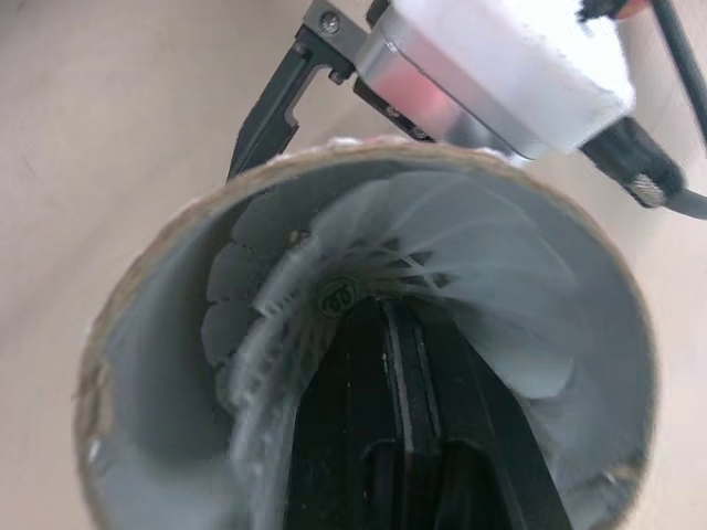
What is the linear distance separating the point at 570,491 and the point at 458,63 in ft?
0.245

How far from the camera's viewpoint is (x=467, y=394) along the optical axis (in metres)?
0.062

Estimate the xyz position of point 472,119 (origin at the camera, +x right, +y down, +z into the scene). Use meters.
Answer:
(0.021, -0.026, 0.077)

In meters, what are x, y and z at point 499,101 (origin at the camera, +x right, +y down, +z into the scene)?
(0.025, -0.028, 0.073)

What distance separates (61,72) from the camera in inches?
6.37

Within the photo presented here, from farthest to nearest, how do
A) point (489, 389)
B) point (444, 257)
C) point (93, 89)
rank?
point (93, 89)
point (444, 257)
point (489, 389)

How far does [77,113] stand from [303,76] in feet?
0.304

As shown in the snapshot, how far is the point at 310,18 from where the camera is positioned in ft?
0.424

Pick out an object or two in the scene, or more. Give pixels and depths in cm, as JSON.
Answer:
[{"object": "shuttlecock", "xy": [464, 266], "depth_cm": 8.9}]

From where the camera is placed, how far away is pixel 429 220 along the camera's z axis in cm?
8.2

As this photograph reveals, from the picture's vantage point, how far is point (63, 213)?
16.0 cm

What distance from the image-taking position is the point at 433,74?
0.243 feet

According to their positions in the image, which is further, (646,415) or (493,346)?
(493,346)

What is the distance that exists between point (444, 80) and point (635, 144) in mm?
42

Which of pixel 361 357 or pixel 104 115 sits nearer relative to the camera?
pixel 361 357

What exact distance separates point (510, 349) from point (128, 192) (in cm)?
15.3

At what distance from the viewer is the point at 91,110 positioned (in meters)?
0.165

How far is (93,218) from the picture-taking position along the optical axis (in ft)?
0.538
